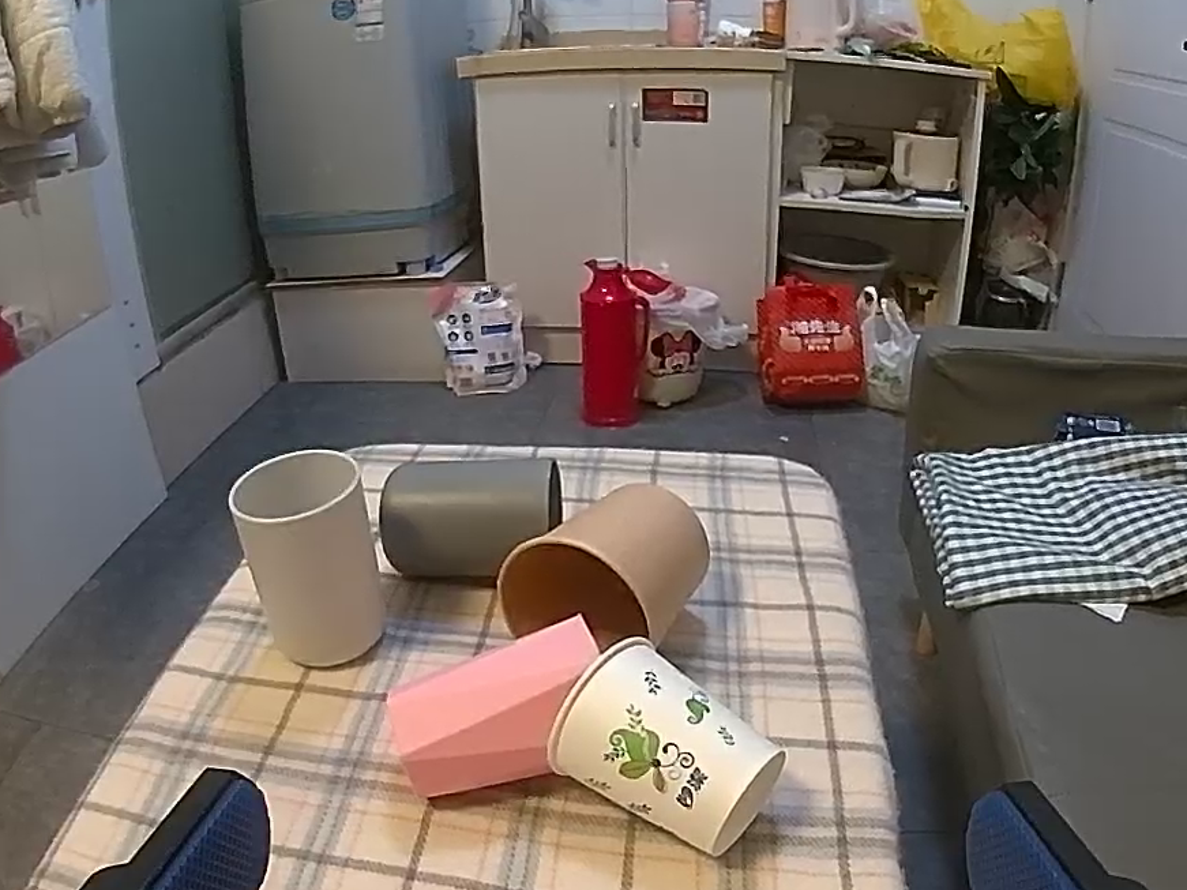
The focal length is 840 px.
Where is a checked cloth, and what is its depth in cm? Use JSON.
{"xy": [1115, 517], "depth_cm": 85.0}
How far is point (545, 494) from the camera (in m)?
0.475
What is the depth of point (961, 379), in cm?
104.8
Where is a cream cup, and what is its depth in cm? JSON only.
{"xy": [311, 558], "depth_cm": 40.4}
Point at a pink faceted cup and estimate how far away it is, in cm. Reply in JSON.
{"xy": [488, 728], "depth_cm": 35.1}
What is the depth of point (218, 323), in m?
1.811
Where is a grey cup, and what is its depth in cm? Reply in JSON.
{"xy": [470, 517], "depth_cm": 47.7}
